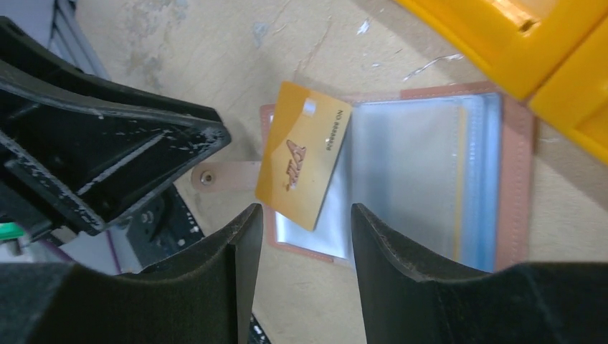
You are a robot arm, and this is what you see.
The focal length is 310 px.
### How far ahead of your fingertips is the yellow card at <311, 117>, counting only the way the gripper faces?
around 0.069 m

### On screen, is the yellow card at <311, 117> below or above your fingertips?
above

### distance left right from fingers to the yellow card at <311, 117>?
0.003 m right

